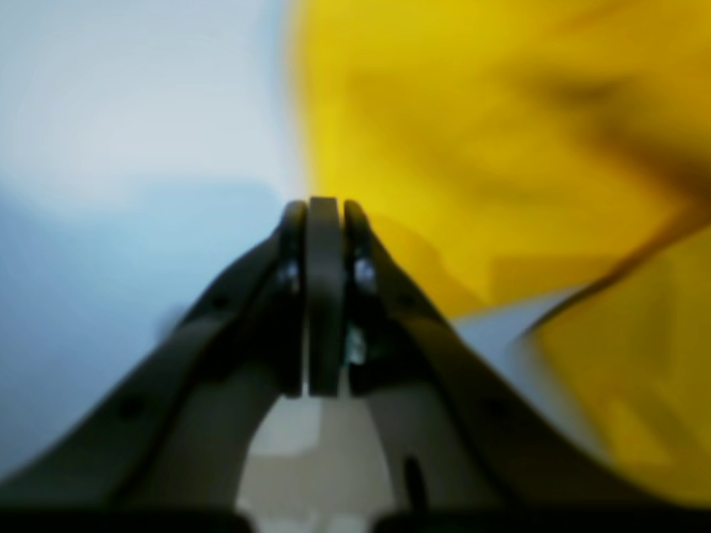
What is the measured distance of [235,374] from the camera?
0.079m

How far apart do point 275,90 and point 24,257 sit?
89 mm

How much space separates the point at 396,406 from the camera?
3.31 inches

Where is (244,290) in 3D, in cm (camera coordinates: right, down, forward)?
(-2.1, 0.5, 8.7)

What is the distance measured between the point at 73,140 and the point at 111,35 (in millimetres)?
32

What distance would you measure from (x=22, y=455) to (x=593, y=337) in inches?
6.91

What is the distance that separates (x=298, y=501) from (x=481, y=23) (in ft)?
0.480

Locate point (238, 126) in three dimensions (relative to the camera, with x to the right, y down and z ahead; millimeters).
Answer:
(-33, -40, 126)

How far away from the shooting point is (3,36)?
0.124 metres

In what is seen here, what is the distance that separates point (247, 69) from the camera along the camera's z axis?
0.410 ft

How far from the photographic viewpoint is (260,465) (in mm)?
131

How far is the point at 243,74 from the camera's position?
0.125m

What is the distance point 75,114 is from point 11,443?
10.1 cm

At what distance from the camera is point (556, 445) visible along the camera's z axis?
61 mm

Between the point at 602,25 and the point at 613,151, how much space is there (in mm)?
36

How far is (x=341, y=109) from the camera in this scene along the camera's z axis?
128 mm

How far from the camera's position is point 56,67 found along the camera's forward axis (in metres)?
0.125

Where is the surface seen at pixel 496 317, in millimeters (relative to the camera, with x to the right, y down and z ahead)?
(41, 15, 140)
